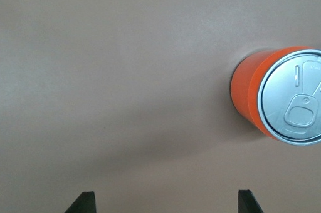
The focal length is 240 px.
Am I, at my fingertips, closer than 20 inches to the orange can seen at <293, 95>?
yes
